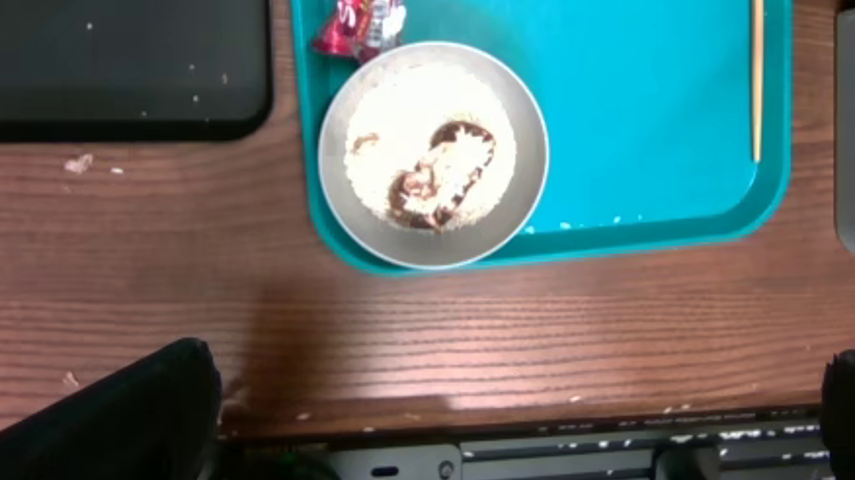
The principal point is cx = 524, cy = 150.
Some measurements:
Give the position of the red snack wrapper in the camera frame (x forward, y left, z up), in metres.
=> (0.328, 0.083, 0.062)
